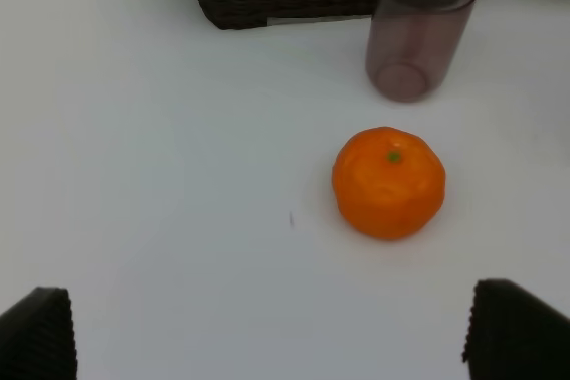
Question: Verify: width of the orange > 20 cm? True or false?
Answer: False.

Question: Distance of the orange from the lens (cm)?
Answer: 39.2

